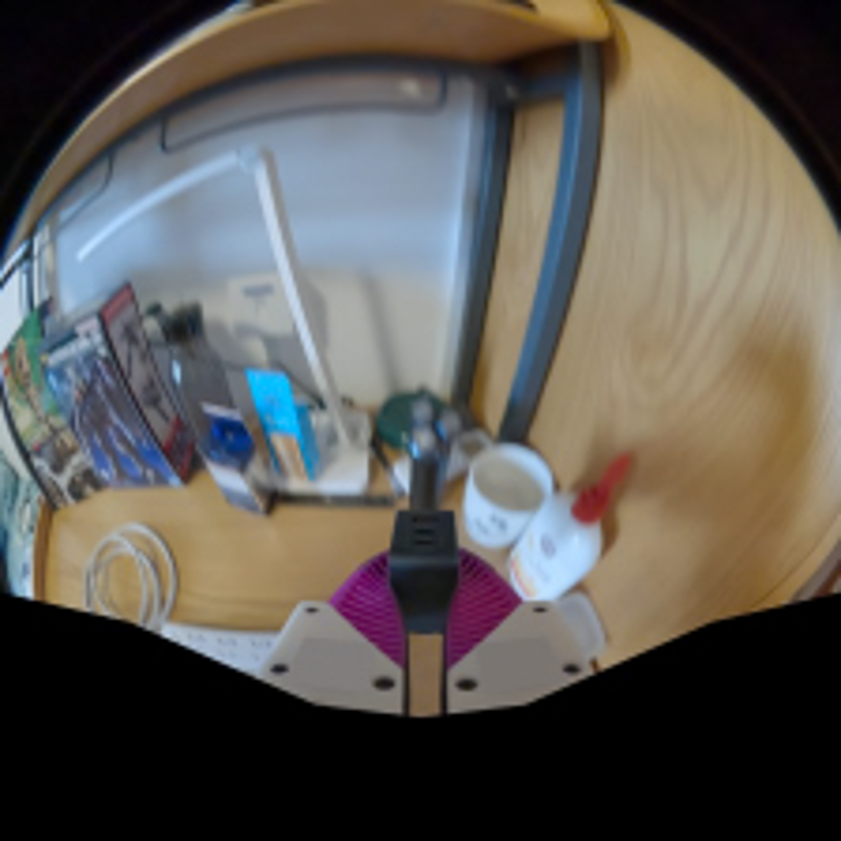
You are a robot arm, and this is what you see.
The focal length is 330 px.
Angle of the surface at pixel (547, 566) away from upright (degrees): 1°
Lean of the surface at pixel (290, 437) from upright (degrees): 1°
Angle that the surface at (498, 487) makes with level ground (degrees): 6°
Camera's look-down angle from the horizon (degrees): 42°
